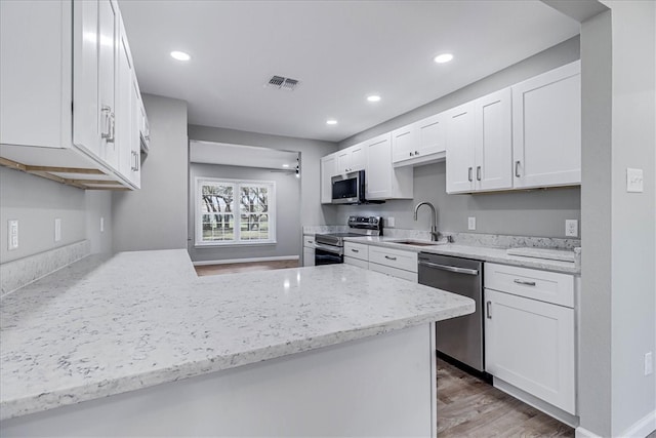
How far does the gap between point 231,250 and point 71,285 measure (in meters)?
6.72

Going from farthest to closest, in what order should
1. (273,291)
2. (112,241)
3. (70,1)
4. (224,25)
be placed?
(112,241)
(224,25)
(273,291)
(70,1)

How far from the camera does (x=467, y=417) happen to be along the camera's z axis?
1.93m

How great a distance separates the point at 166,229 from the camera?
133 inches

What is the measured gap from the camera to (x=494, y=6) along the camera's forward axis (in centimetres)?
196

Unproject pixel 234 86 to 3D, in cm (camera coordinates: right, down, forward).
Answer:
(-92, -130, 314)

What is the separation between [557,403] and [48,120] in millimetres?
2618

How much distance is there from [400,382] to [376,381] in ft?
0.32

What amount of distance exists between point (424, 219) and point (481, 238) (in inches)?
32.0

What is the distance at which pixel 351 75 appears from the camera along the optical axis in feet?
9.55

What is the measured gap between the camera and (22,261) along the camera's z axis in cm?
126

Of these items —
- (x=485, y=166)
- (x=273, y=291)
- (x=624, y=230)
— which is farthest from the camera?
(x=485, y=166)

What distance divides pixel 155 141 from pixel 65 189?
5.51ft

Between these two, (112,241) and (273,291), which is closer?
(273,291)

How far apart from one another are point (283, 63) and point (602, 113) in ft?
7.20

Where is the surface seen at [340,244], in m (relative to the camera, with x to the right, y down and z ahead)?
(0.16, 0.32, 4.03)

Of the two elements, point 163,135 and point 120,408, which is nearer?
point 120,408

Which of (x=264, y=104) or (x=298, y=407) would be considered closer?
(x=298, y=407)

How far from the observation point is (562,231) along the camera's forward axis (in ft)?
7.70

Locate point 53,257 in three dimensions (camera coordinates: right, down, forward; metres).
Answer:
(-1.36, 0.19, 1.59)

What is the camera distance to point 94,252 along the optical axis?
8.35ft

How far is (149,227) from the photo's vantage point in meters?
3.31

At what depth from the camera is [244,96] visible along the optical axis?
3395 mm
